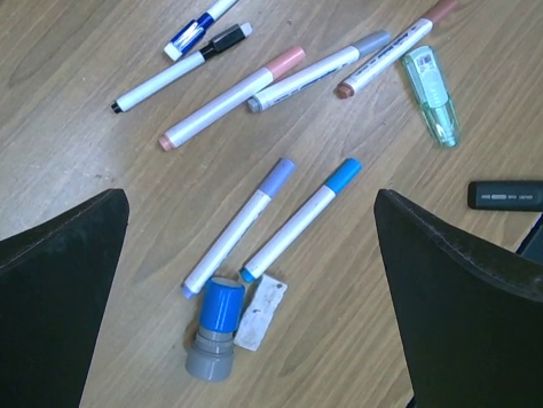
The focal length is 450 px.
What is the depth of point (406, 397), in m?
0.375
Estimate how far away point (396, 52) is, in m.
0.349
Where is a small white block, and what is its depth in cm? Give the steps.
Pixel: (257, 320)
Opposite edges: (243, 348), (275, 279)
Size in the image = sqrt((275 - 243)**2 + (348 - 279)**2) = 76 px
Real size ~ 5.5 cm
Depth = focal length * real size / size in the image = 450 * 5.5 / 76 = 32.6 cm
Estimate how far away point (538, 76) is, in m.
0.394
